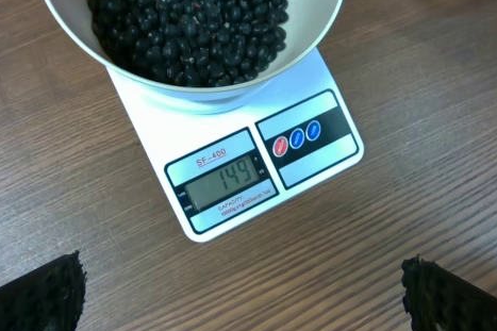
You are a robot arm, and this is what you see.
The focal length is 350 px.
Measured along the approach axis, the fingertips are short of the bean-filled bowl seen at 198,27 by 18 cm.
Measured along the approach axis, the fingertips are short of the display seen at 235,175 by 15 cm.
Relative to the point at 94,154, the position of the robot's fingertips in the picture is lower.
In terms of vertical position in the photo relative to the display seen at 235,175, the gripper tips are further down.
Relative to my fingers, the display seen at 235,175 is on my left.
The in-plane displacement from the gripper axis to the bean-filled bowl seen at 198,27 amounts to 4 cm left and 5 cm up.
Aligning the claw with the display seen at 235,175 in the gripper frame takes 1 cm left and 5 cm down.
